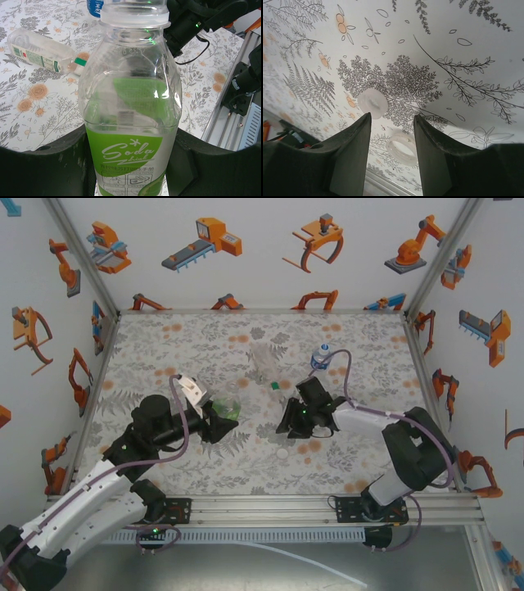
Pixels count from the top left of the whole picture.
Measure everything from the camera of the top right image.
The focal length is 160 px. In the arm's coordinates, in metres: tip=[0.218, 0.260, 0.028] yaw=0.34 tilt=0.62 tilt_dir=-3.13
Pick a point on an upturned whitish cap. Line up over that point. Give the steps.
Upturned whitish cap: at (402, 147)
Where the gripper would land: (401, 108)
Offset right in the picture ≈ 0.005 m
Offset up in the picture ≈ -0.062 m
Picture right, in the arm's axes = (cos(yaw), sin(yaw)) = (cos(0.34), sin(0.34)) = (0.943, 0.333)
Picture up, in the arm's axes = (-sin(yaw), cos(yaw)) = (-0.333, 0.943)
Move = offset right * picture right + offset up * picture up = 0.005 * (0.943, 0.333) + (-0.062) * (-0.333, 0.943) = (0.025, -0.057) m
New position = tip + move = (0.218, 0.260) + (0.025, -0.057) = (0.243, 0.203) m
Distance to move = sqrt(0.025^2 + (-0.057)^2) = 0.062 m
Lined up before moving (within 0.02 m)? 0.062 >= 0.02, so no
